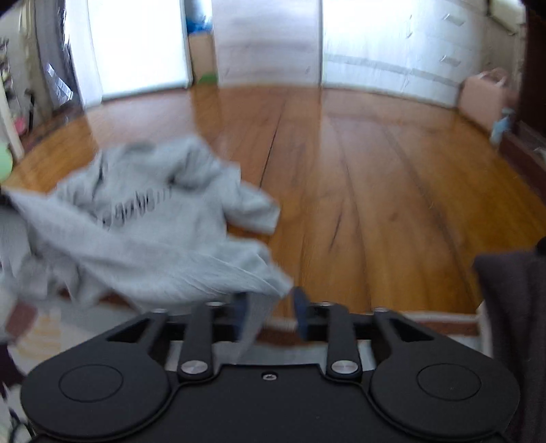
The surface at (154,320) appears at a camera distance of eight centimetres.
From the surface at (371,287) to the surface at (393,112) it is sixty-nine centimetres.
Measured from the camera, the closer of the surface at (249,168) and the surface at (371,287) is the surface at (371,287).
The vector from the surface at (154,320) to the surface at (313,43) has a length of one hundred thirteen centimetres.
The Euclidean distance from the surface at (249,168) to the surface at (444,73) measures one hundred eleven centimetres.
